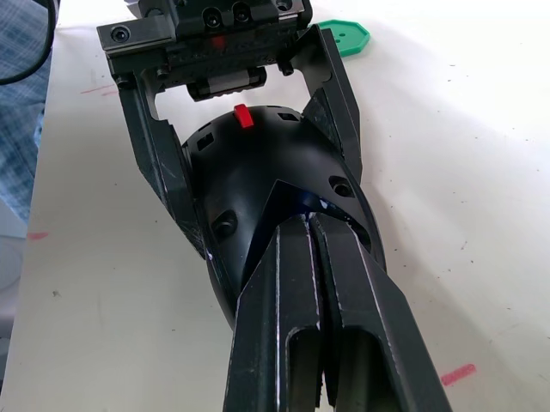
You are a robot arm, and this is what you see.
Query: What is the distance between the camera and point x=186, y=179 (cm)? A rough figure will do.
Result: about 12 centimeters
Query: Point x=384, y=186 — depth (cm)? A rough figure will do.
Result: about 15 centimeters
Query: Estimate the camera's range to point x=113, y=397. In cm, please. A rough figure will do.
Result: about 11 centimeters
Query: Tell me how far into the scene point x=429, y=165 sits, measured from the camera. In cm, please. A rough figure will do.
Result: about 15 centimeters
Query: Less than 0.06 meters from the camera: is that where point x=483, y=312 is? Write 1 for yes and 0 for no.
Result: 0
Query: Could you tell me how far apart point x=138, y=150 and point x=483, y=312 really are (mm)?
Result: about 131 millimeters
